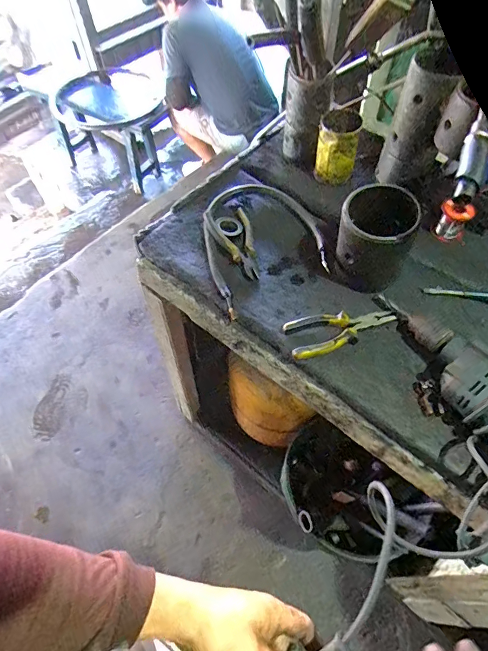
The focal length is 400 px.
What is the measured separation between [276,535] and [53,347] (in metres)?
0.944

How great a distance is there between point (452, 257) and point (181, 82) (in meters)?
1.525

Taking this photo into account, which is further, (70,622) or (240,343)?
(240,343)

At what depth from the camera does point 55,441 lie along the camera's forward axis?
1255 millimetres

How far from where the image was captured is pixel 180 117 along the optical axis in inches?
73.92

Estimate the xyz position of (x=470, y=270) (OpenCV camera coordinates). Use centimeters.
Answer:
(38.1, -9.3, 67.6)

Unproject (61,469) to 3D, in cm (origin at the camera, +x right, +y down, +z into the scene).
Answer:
(-54.9, 43.6, 121.6)

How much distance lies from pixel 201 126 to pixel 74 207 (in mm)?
823

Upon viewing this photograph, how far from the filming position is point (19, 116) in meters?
2.384

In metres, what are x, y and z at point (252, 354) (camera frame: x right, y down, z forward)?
(0.013, 0.047, 0.651)

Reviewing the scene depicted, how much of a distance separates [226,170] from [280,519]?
92.0 cm

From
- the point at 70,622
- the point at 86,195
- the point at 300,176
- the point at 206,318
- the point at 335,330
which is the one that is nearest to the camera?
the point at 70,622

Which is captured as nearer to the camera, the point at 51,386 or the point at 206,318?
the point at 206,318

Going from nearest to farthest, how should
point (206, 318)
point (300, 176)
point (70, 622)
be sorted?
point (70, 622)
point (206, 318)
point (300, 176)

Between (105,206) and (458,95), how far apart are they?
173.2cm

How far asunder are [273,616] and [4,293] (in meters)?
1.680

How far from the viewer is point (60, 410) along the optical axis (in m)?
1.299

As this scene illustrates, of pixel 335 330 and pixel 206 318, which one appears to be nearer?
pixel 335 330

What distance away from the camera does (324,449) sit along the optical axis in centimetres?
90.9

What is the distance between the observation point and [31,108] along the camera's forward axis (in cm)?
234.8

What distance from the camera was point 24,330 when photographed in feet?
4.579

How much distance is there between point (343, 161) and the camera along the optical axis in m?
0.718

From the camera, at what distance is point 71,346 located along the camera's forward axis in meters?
1.393
